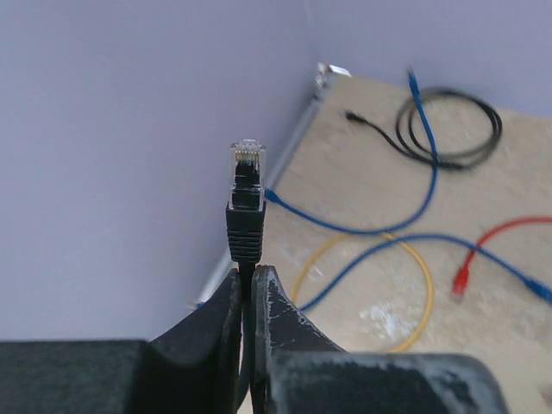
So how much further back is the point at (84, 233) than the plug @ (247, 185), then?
21.8 centimetres
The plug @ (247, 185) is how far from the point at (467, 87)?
52.2 centimetres
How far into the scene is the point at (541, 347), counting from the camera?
40.0 centimetres
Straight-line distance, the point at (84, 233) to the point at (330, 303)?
29.9 centimetres
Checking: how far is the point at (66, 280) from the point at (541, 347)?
49.5 centimetres
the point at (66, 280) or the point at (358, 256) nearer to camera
The point at (66, 280)
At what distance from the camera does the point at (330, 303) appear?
47.6 centimetres
